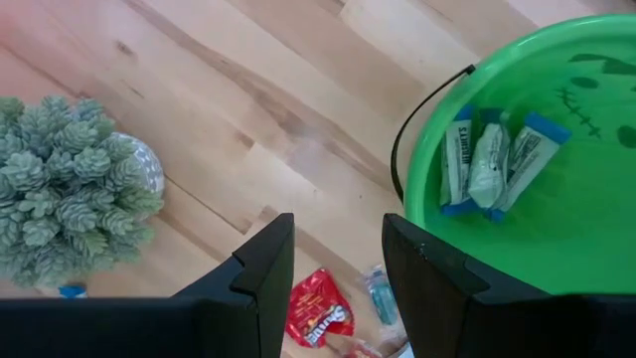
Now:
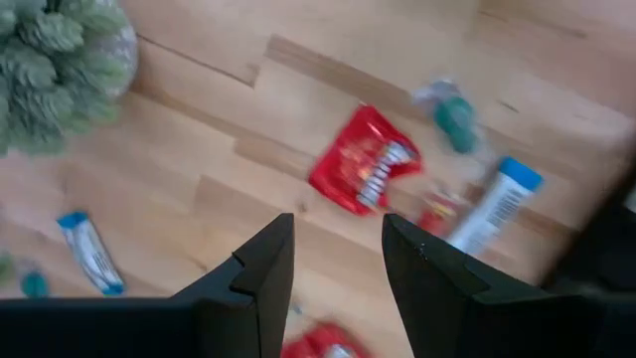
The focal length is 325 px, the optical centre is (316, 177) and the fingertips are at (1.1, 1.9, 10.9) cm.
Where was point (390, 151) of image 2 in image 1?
[332, 310]
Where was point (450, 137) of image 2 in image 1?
[378, 309]
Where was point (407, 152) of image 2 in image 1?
[345, 313]
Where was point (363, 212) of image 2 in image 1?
[305, 344]
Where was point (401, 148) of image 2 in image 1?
[341, 309]
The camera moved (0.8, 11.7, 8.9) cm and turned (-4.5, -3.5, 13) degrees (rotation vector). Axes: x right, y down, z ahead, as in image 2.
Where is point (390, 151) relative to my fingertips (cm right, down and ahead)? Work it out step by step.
In image 1: (332, 310)
Lens distortion: small
With the camera's turn undone = (332, 310) rotated by (4.5, 3.5, -13) degrees = (377, 273)
Shift in y = 273 - 151 = 122 px
Pixels from centre = 273 - 177 = 96 px
Depth = (focal length · move down - pixels from centre · move ahead) / shift = (325 · 11.7 - 96 · 8.9) / 122 = (3802.5 - 854.4) / 122 = 2948.1 / 122 = 24.2 cm
Right of the camera = (x - centre x) · depth / focal length = (390 - 316) · 24.2 / 325 = 5.5 cm
Down from the camera = (y - centre y) · depth / focal length = (151 - 177) · 24.2 / 325 = -1.9 cm
From the fingertips = (right, down, depth) - fingertips = (5.5, -1.9, 24.2) - (1.1, 1.9, 10.9) = (4.4, -3.8, 13.3) cm
Would the fingertips close on that exact spot? no
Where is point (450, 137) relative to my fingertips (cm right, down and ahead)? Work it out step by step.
In image 1: (378, 309)
Lens distortion: small
With the camera's turn undone = (378, 309) rotated by (4.5, 3.5, -13) degrees = (422, 263)
Shift in y = 263 - 137 = 126 px
Pixels from centre = 263 - 177 = 86 px
Depth = (focal length · move down - pixels from centre · move ahead) / shift = (325 · 11.7 - 86 · 8.9) / 126 = (3802.5 - 765.4) / 126 = 3037.1 / 126 = 24.1 cm
Right of the camera = (x - centre x) · depth / focal length = (450 - 316) · 24.1 / 325 = 9.9 cm
Down from the camera = (y - centre y) · depth / focal length = (137 - 177) · 24.1 / 325 = -3.0 cm
From the fingertips = (right, down, depth) - fingertips = (9.9, -3.0, 24.1) - (1.1, 1.9, 10.9) = (8.8, -4.9, 13.2) cm
Would the fingertips close on that exact spot? no
